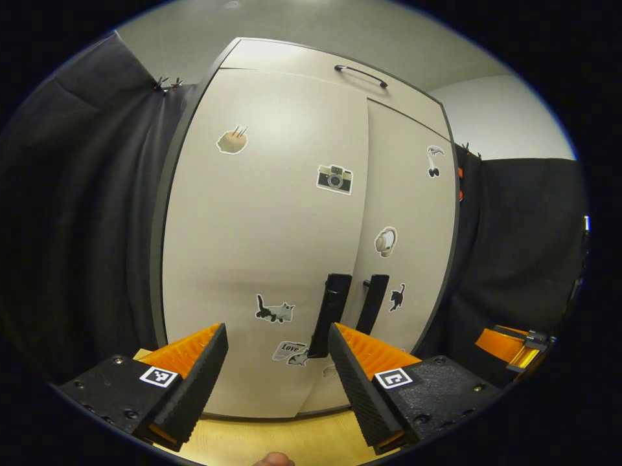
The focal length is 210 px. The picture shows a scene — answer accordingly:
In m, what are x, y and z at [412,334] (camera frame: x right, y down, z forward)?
(0.220, 0.234, 0.347)

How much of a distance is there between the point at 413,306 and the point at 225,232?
1.145ft

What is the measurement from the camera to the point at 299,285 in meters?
0.22

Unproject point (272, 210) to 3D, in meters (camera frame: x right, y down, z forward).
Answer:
(-0.039, -0.027, 0.207)

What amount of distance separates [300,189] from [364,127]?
13.6 cm

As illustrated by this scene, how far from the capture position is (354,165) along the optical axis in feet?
0.76

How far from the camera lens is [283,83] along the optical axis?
201 millimetres

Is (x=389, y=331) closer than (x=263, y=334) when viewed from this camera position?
No

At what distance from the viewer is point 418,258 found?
1.058ft

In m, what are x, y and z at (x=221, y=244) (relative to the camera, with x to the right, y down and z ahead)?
(-0.090, 0.013, 0.195)

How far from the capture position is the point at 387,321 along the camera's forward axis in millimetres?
317

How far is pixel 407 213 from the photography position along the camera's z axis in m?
0.31

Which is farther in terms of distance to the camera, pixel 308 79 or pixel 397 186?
pixel 397 186

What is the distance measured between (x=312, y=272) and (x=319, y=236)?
0.150 ft

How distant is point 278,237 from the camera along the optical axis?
0.21 m

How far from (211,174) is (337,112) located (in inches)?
7.02

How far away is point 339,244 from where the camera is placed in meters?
0.23

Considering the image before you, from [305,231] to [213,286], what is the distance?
0.12 m

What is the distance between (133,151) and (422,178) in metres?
0.76

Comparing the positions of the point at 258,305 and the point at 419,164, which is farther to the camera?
the point at 419,164

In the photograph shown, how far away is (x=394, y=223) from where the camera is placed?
0.985 ft
